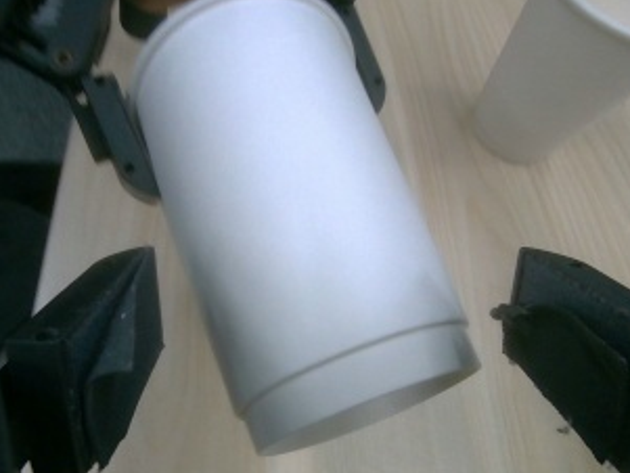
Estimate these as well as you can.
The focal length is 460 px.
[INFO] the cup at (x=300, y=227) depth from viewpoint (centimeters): 11
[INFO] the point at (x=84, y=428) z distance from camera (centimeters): 6
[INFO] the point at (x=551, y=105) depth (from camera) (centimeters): 26
